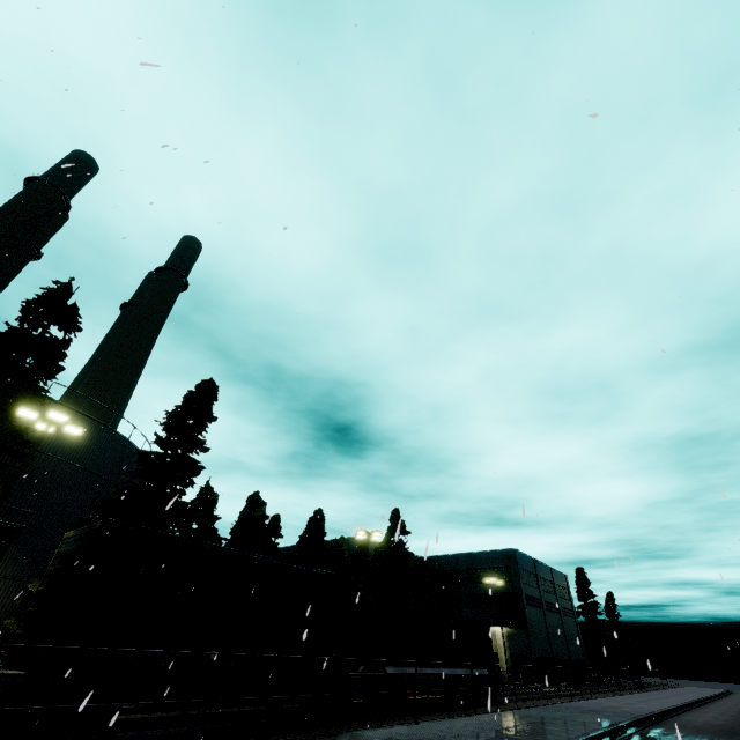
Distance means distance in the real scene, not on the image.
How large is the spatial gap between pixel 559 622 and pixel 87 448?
6840 centimetres

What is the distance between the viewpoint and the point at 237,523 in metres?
43.2

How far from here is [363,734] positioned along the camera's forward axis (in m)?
12.6

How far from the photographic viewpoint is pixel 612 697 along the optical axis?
3262cm

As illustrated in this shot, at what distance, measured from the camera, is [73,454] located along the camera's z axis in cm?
2298

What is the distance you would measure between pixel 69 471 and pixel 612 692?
5385cm

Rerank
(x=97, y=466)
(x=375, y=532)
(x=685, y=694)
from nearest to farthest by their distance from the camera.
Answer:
(x=97, y=466) < (x=375, y=532) < (x=685, y=694)

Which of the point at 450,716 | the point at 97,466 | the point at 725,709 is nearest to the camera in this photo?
the point at 450,716

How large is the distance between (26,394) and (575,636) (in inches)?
3142

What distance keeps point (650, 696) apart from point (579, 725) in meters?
30.6

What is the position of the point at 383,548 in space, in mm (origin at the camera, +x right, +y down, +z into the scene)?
(1342, 18030, 37344)

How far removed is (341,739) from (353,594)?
5.28 meters

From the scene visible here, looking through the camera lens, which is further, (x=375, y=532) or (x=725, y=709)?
(x=725, y=709)

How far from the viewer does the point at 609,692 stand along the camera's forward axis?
3812 centimetres

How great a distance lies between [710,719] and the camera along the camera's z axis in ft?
81.0

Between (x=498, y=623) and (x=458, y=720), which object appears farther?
(x=498, y=623)

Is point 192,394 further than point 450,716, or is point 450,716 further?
point 192,394

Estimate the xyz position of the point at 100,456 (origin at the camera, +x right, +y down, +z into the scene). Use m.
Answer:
(-17.93, 5.72, 24.58)

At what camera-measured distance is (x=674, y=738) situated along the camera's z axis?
17.4 metres

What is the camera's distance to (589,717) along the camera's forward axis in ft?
65.6

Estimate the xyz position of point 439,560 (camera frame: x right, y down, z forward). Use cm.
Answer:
(1141, 3102, 6034)

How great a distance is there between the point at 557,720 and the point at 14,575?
28.6 m

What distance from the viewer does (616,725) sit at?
58.1 ft
